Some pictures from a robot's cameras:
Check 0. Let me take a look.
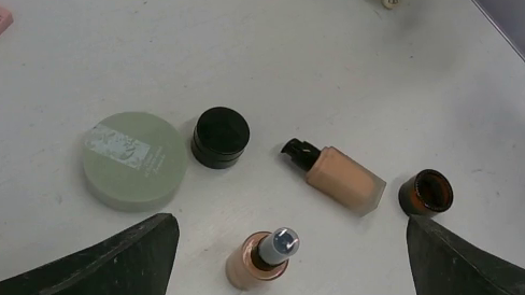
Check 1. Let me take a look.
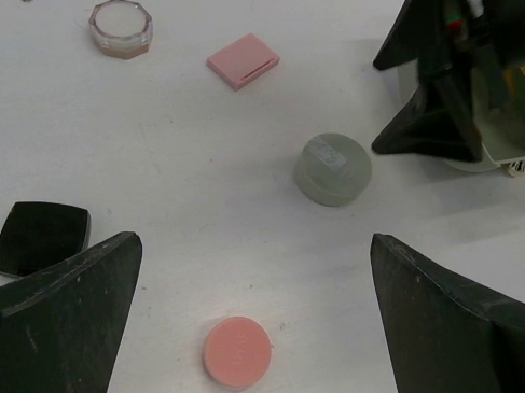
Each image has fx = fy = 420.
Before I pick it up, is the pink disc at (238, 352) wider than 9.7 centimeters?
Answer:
no
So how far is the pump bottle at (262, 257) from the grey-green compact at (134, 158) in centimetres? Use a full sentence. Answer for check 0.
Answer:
As the crow flies, the pump bottle at (262, 257) to the grey-green compact at (134, 158) is 12.5 centimeters.
